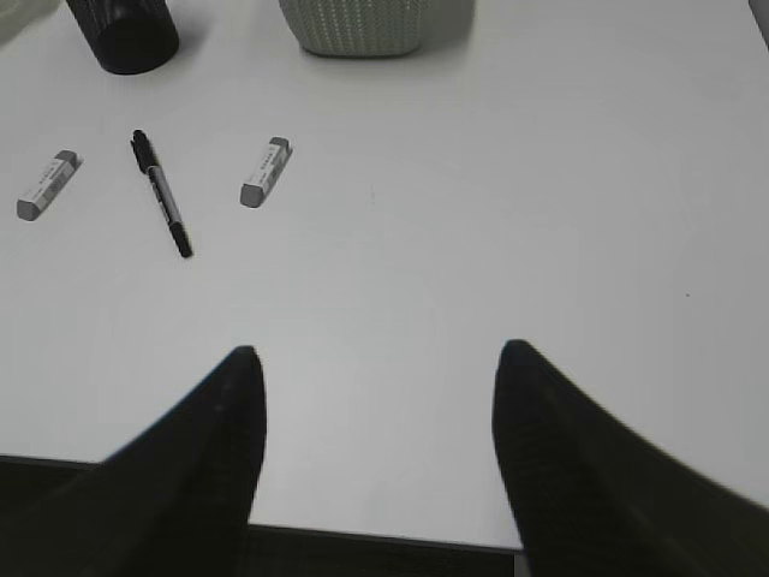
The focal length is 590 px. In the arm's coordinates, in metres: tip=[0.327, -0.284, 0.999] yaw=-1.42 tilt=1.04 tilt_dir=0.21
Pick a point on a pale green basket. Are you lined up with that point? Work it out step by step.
Pale green basket: pixel (356, 29)
Where the gripper would land if it went straight down: (420, 566)
Error right in the image ~ -0.032 m
Error up in the image ~ 0.398 m
Image right, in the arm's axes = (cos(yaw), sin(yaw)) = (cos(-1.42), sin(-1.42)) = (0.150, -0.989)
Image up, in the arm's axes = (-sin(yaw), cos(yaw)) = (0.989, 0.150)
Move = error right * image right + error up * image up = -0.032 * (0.150, -0.989) + 0.398 * (0.989, 0.150) = (0.389, 0.091) m
Target = tip + move = (0.327, -0.284) + (0.389, 0.091) = (0.716, -0.193) m
Distance to move = sqrt(0.389**2 + 0.091**2) = 0.400 m
Lined up (within 0.02 m)? 0.400 >= 0.02, so no
